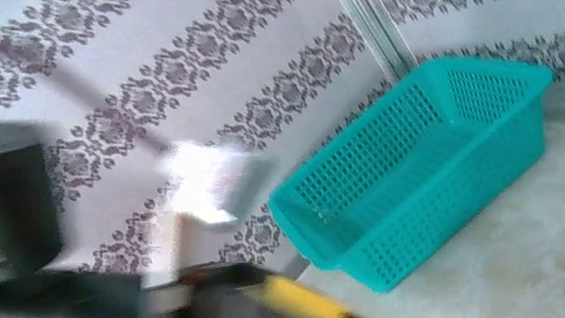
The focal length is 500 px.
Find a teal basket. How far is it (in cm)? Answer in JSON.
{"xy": [397, 184], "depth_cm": 76.9}
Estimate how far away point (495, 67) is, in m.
0.635
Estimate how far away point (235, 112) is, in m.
0.723
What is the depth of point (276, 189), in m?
0.760
